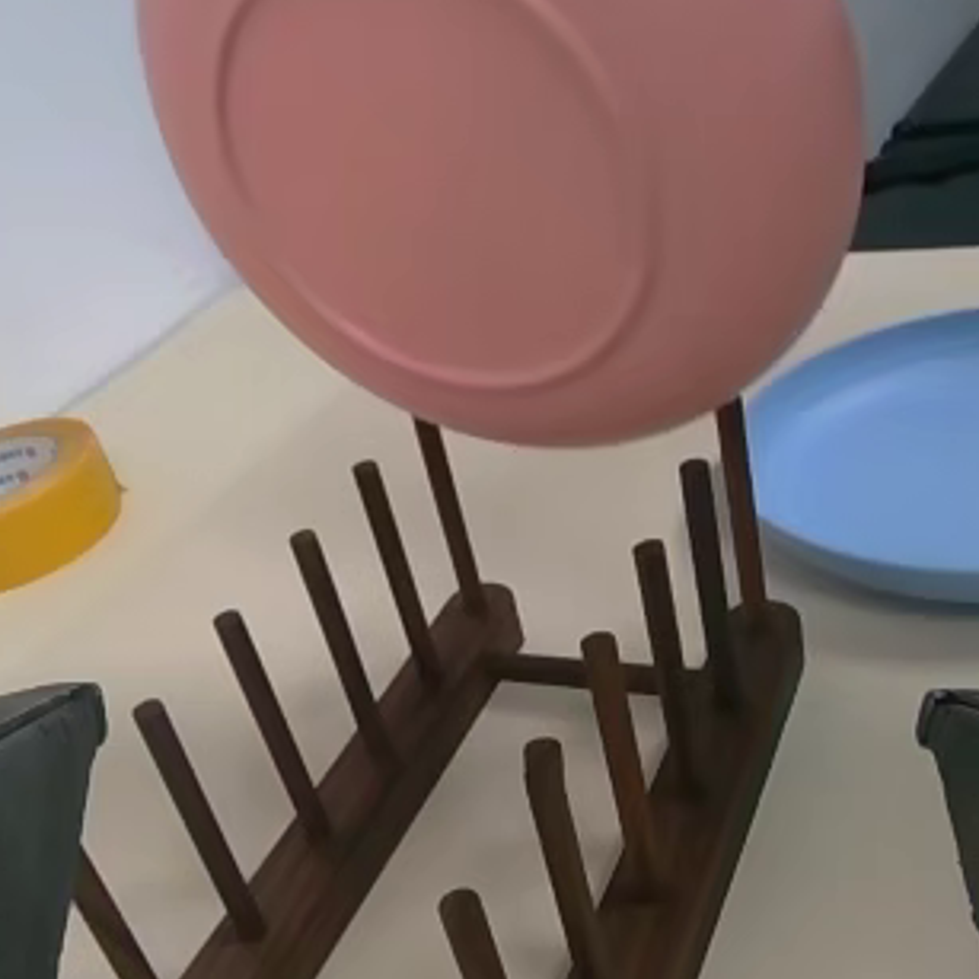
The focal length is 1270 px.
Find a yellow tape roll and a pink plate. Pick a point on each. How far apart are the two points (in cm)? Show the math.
Yellow tape roll: pixel (7, 505), depth ≈ 56.1 cm
Pink plate: pixel (511, 113), depth ≈ 24.2 cm
Offset in the image plane ≈ 20.5 cm
Depth offset = 56.1 - 24.2 = 31.9 cm
Total distance = √(offset in the image plane² + depth offset²) = √(20.5² + 31.9²) = 37.9 cm
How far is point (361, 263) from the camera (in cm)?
28.3
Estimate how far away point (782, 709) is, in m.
0.350
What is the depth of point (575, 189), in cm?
24.6
